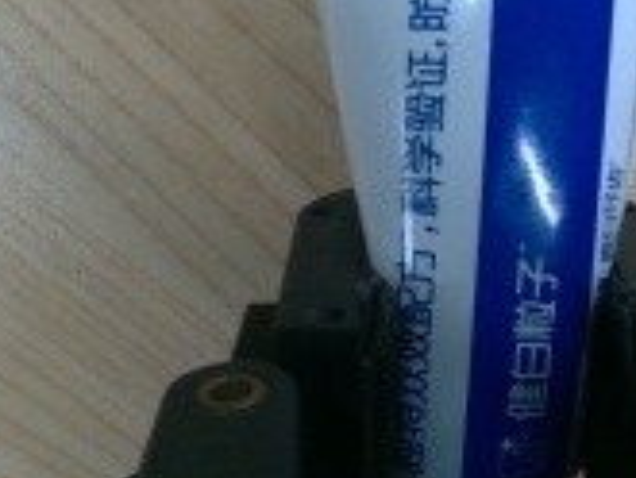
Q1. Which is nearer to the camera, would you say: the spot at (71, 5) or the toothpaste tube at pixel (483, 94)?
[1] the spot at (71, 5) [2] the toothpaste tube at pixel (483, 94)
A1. 2

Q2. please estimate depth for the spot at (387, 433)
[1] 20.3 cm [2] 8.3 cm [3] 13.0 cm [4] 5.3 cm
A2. 2

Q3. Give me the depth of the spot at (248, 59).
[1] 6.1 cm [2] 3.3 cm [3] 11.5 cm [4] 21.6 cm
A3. 3

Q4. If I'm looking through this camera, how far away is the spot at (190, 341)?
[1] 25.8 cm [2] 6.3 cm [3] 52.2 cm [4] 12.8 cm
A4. 4

